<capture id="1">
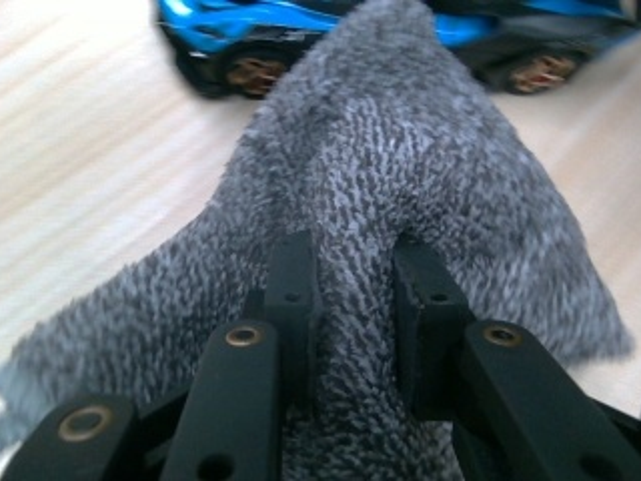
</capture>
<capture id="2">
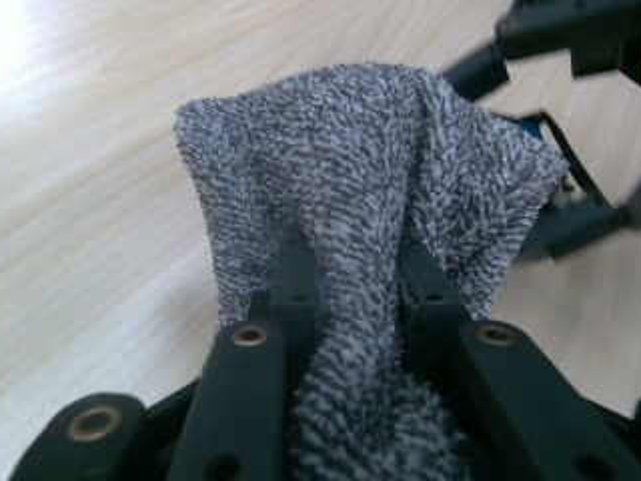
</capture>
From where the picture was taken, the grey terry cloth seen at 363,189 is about 0.092 m away.
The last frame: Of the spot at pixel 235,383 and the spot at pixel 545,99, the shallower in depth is the spot at pixel 235,383.
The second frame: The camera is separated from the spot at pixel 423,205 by 0.099 m.
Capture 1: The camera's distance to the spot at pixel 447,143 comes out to 0.088 m.
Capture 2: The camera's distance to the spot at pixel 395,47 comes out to 0.320 m.
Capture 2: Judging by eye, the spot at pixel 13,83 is 0.196 m from the camera.
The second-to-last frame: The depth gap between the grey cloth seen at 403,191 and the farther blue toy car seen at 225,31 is 0.036 m.
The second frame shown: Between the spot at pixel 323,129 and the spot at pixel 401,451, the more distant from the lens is the spot at pixel 323,129.
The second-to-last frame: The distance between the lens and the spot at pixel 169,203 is 0.126 m.
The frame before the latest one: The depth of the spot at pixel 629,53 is 0.164 m.
